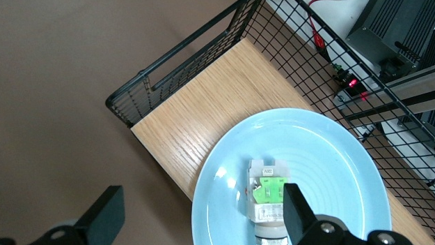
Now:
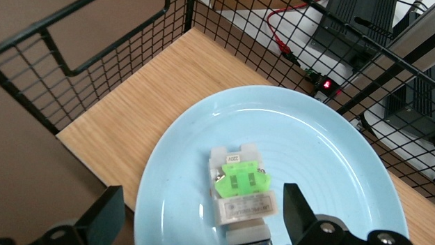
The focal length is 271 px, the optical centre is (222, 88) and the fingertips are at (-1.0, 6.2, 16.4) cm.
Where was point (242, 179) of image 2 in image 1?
[274, 191]
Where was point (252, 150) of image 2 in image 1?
[284, 165]
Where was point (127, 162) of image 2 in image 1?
[184, 158]
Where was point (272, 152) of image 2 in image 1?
[296, 163]
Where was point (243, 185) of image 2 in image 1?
[274, 195]
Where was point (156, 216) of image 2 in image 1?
[205, 204]
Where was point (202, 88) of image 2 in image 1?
[247, 99]
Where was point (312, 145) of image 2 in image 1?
[331, 162]
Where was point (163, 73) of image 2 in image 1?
[216, 82]
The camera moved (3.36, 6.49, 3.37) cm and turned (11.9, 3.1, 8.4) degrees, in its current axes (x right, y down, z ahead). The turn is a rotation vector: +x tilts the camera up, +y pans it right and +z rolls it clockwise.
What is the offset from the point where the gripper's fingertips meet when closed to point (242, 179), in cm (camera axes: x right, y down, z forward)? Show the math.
Match in image 1: (274, 191)
Lens distortion: small
Without the rotation = (274, 191) rotated by (-11.9, -3.1, -8.4) degrees = (284, 251)
Parallax in y = 251 - 179 = 72 px
Pixels from centre = 251 - 88 = 163 px
Depth = (focal length * move down - pixels from centre * move ahead) / parallax = (271 * 6.49 - 163 * 3.37) / 72 = (1758.79 - 549.31) / 72 = 1209.48 / 72 = 16.8 cm
Right of the camera = (x - centre x) * depth / focal length = (242 - 222) * 16.8 / 271 = 1.2 cm
Down from the camera = (y - centre y) * depth / focal length = (179 - 88) * 16.8 / 271 = 5.6 cm
Offset = (right, down, depth) - fingertips = (1.2, 5.6, 16.8) - (-1.0, 6.2, 16.4) = (2.2, -0.6, 0.4) cm
If I closed now, would that point be between the fingertips? maybe
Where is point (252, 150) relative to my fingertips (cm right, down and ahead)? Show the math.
Match in image 1: (284, 165)
Lens distortion: small
Without the rotation = (284, 165) rotated by (-11.9, -3.1, -8.4) degrees = (289, 219)
Parallax in y = 219 - 150 = 69 px
Pixels from centre = 219 - 88 = 131 px
Depth = (focal length * move down - pixels from centre * move ahead) / parallax = (271 * 6.49 - 131 * 3.37) / 69 = (1758.79 - 441.47) / 69 = 1317.32 / 69 = 19.1 cm
Right of the camera = (x - centre x) * depth / focal length = (252 - 222) * 19.1 / 271 = 2.1 cm
Down from the camera = (y - centre y) * depth / focal length = (150 - 88) * 19.1 / 271 = 4.4 cm
Offset = (right, down, depth) - fingertips = (2.1, 4.4, 19.1) - (-1.0, 6.2, 16.4) = (3.1, -1.8, 2.7) cm
If I closed now, would that point be between the fingertips? no
